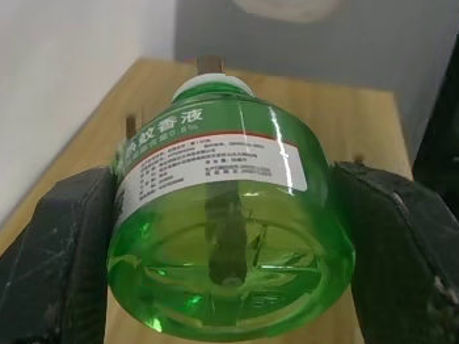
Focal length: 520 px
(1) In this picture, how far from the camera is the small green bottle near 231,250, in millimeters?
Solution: It's 83 millimeters away.
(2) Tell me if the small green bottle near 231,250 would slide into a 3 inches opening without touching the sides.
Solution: yes
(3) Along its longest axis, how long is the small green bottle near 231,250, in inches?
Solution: 2.3 inches end to end.
